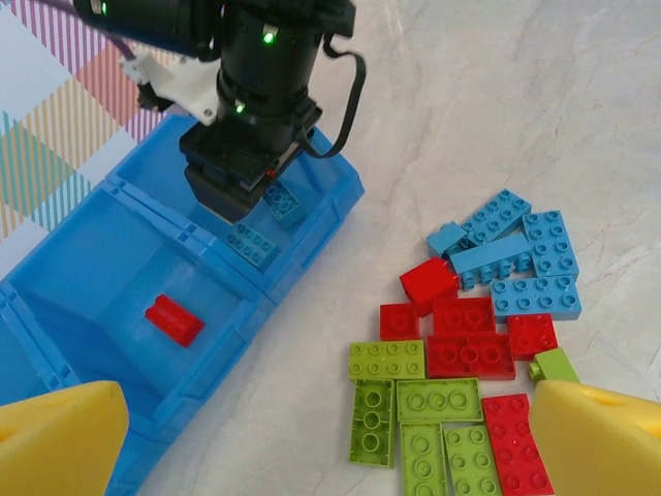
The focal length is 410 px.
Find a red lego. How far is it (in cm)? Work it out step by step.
Position in the image: (166, 314)
Edge pixels: (164, 332), (182, 308)
Size in pixels = √((182 - 164)² + (332 - 308)²) = 30 px
Physical size ≈ 3.0 cm
Distance = focal length × physical size / size in pixels = 410 × 3.0 / 30 = 41.0 cm
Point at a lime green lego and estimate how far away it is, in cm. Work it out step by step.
Position in the image: (379, 359)
Edge pixels: (350, 359), (423, 359)
Size in pixels = 423 - 350 = 73 px
Physical size ≈ 6.1 cm
Distance = focal length × physical size / size in pixels = 410 × 6.1 / 73 = 34.3 cm
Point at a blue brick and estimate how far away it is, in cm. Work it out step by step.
Position in the image: (535, 295)
Edge pixels: (535, 278), (536, 313)
Size in pixels = √((536 - 535)² + (313 - 278)²) = 35 px
Physical size ≈ 2.8 cm
Distance = focal length × physical size / size in pixels = 410 × 2.8 / 35 = 32.8 cm
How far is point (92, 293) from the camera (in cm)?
48.3
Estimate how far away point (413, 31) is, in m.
0.601
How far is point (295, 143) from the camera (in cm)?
30.9
